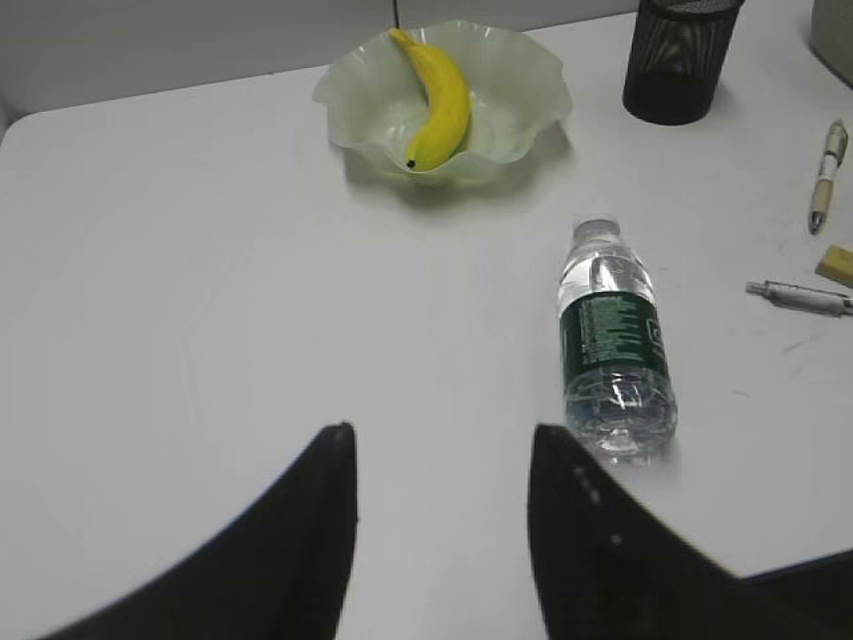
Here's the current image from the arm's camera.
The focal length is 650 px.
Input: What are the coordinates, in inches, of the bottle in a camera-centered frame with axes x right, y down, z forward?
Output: (4.0, 2.0, 13.7)
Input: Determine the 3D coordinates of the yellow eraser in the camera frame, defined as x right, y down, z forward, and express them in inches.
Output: (10.9, -0.9, 17.7)
